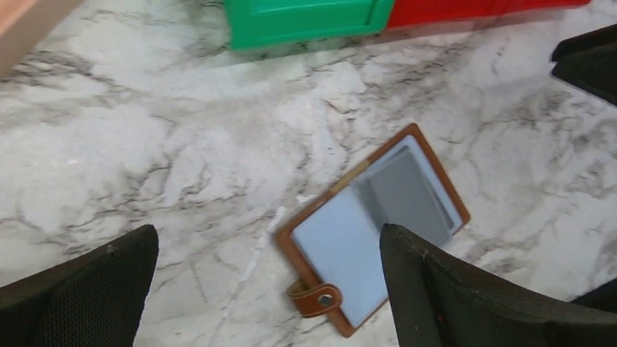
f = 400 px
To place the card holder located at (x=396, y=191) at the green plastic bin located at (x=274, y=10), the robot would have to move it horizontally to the left in the image.
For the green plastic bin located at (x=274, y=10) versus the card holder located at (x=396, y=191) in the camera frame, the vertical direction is up.
